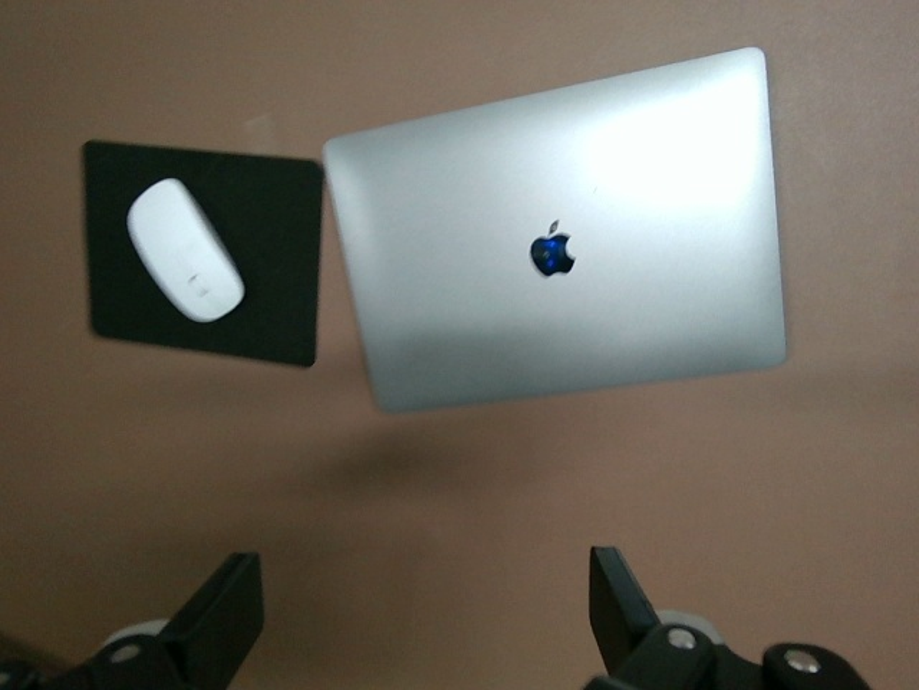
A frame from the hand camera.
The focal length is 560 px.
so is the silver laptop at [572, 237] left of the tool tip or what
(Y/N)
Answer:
N
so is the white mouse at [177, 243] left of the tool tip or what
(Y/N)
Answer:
Y
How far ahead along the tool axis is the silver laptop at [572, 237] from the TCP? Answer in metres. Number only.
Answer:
0.236
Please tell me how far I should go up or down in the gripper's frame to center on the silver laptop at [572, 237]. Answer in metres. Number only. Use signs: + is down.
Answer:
-0.121
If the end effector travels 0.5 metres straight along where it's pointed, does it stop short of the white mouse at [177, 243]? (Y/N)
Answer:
N
